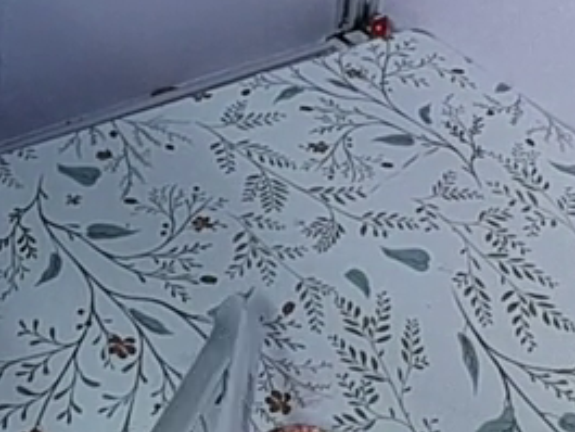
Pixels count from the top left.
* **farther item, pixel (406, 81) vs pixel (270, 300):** pixel (406, 81)
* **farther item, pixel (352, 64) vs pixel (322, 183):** pixel (352, 64)
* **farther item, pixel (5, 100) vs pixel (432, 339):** pixel (5, 100)
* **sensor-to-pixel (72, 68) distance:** 23 inches
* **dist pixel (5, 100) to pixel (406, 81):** 13 inches
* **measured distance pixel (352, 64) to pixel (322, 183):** 6 inches
